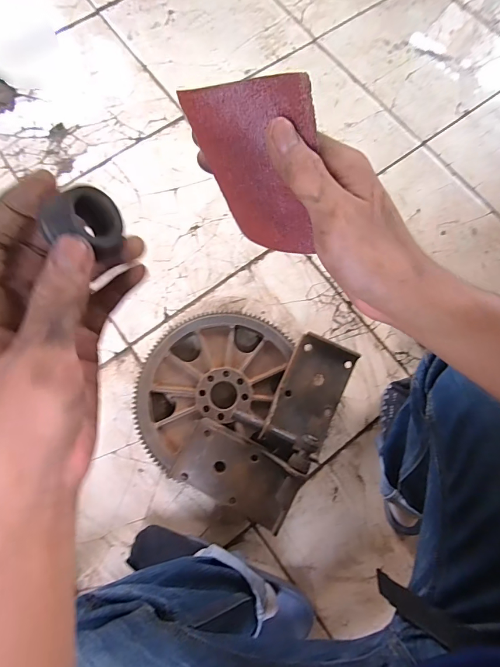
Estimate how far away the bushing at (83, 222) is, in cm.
17.4
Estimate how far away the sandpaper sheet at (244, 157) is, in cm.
21.9
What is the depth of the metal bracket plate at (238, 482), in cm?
62.7
